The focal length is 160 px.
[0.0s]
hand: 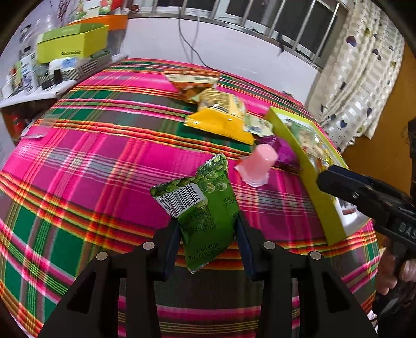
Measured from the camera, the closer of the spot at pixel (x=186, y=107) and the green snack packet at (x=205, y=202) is the green snack packet at (x=205, y=202).
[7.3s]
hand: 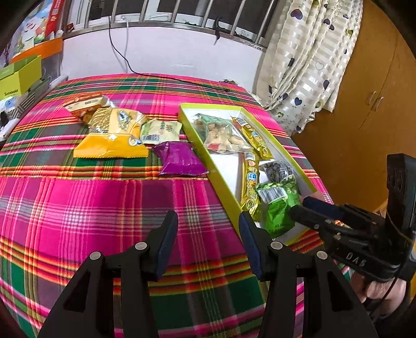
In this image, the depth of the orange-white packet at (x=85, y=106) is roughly 17.2 centimeters.
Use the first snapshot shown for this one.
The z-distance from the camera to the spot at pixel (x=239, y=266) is 12.6 centimeters.
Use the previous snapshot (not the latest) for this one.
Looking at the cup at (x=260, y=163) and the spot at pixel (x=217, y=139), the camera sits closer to the cup at (x=260, y=163).
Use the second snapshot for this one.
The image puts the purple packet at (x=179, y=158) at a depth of 19.0 centimeters.
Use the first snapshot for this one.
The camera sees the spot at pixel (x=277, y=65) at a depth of 60.2 centimeters.
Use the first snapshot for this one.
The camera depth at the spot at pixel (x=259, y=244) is 7.8 centimeters.
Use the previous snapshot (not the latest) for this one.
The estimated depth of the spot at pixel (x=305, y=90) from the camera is 67.3 centimeters.
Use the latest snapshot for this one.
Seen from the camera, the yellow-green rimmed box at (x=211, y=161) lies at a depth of 19.7 centimeters.
